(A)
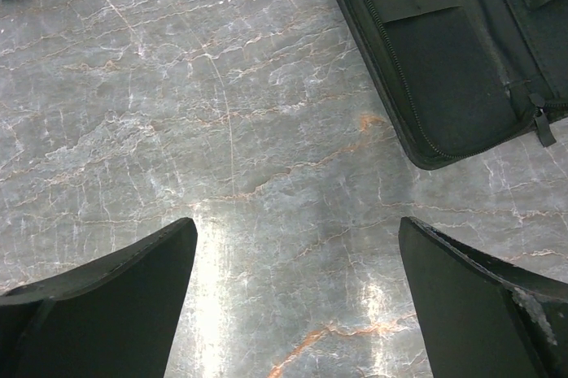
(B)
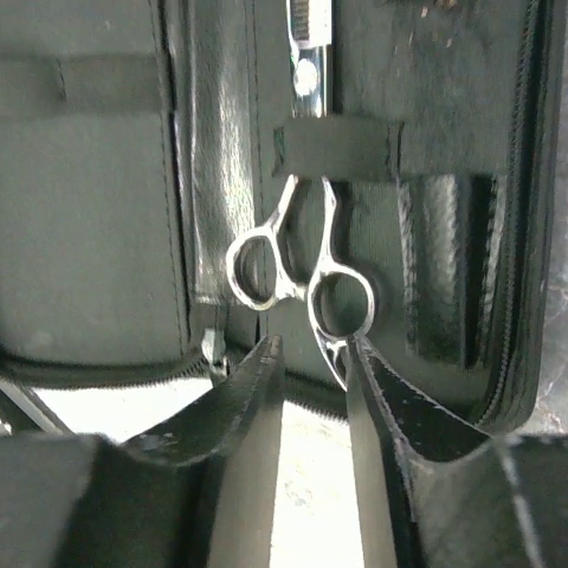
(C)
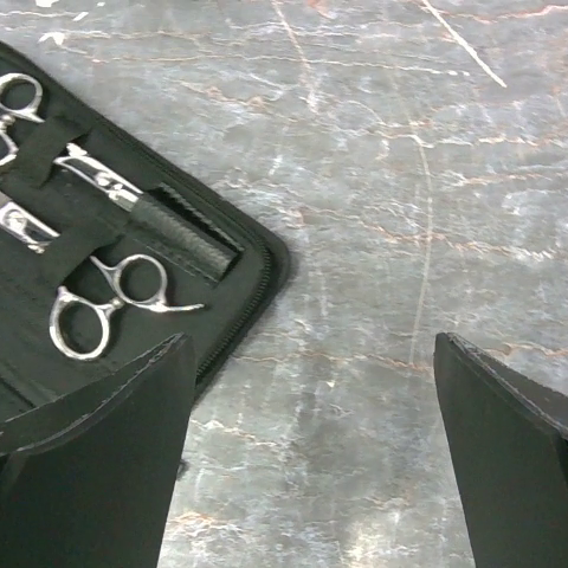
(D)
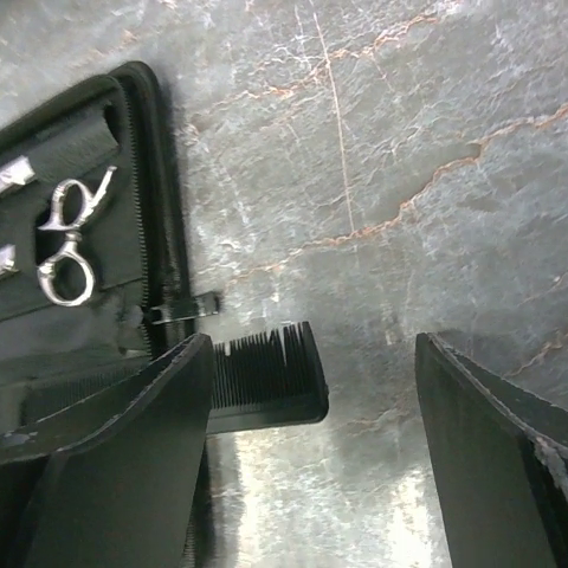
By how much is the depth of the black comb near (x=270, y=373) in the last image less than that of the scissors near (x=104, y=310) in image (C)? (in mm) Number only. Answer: 59
